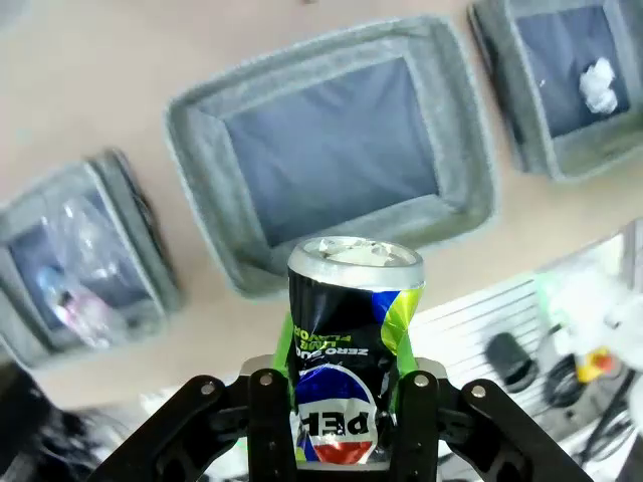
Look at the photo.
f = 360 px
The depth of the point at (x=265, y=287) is 37.8 cm.
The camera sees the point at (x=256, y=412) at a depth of 9.8 cm.
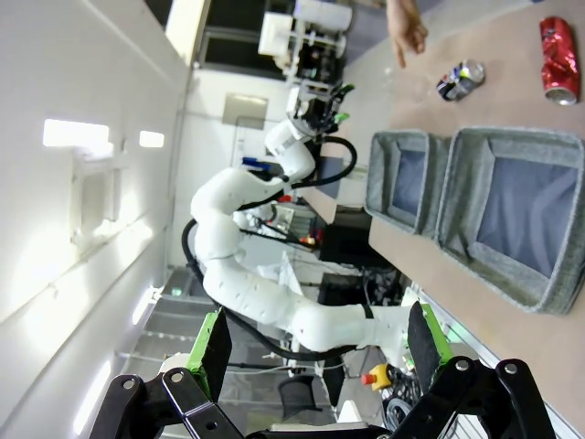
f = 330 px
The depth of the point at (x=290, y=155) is 100.7 cm.
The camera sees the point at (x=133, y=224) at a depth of 380.6 cm.
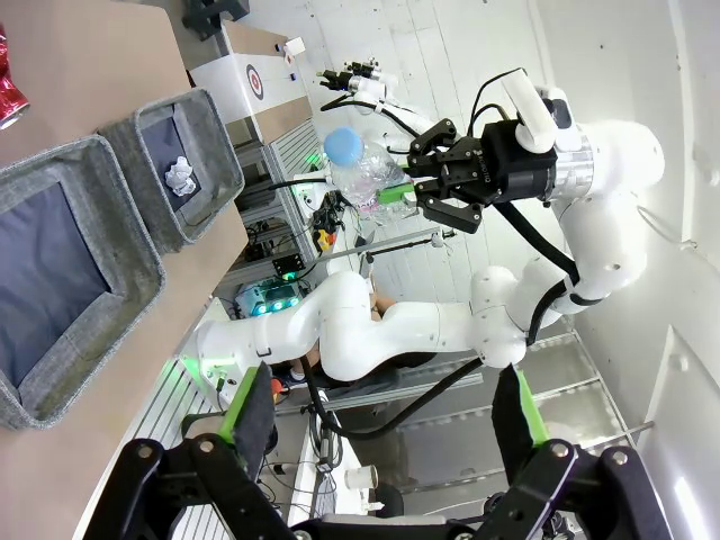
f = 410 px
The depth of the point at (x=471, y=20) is 269.5 cm.
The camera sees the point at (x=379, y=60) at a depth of 293.5 cm.
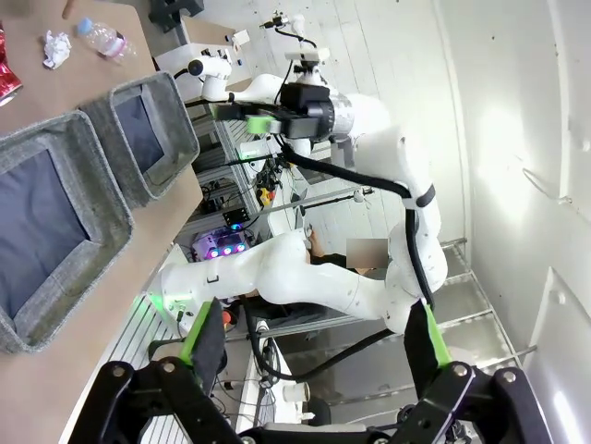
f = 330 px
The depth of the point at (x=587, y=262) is 151.4 cm.
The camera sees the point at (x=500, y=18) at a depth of 177.1 cm.
